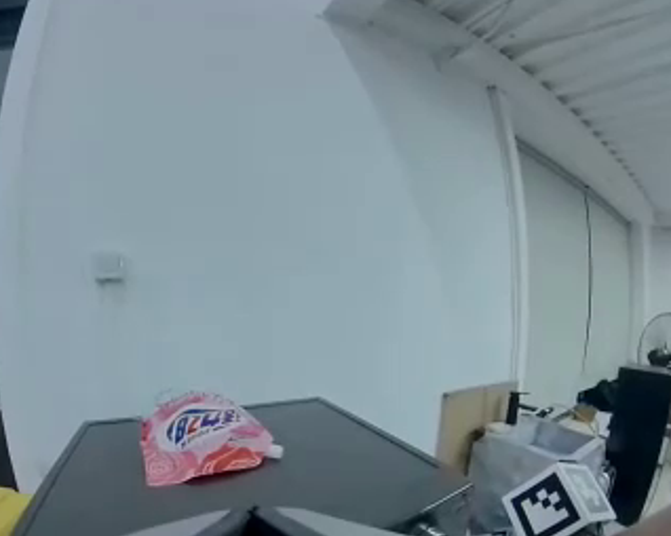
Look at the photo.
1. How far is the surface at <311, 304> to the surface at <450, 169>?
38.1 inches
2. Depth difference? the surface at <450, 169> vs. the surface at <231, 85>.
19.5 inches
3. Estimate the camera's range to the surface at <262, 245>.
40.6 inches
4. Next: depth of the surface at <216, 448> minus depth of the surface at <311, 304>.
-27.0 inches
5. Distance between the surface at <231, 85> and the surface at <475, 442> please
72.2 inches
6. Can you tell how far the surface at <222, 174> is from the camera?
39.2 inches
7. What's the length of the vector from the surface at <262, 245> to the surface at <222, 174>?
10.6 inches
